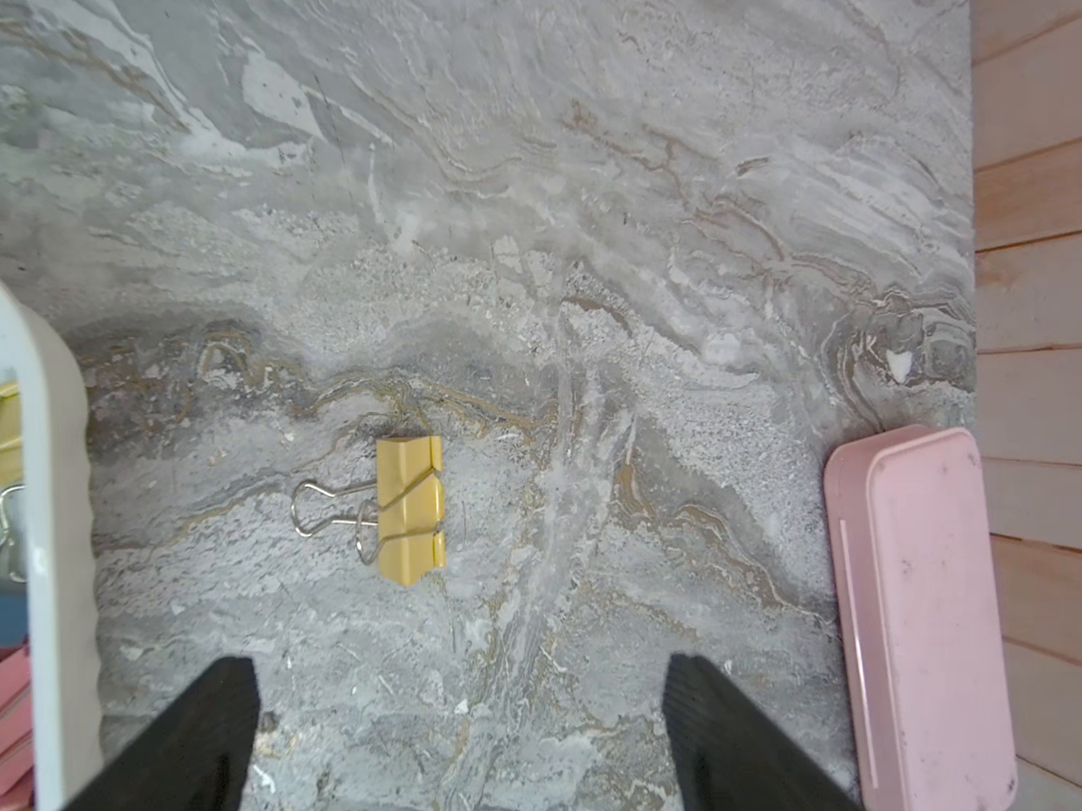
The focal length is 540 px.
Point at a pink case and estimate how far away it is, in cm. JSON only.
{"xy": [904, 479], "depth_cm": 27.8}
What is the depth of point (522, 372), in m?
0.244
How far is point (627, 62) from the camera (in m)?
0.264
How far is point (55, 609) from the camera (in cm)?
13.3
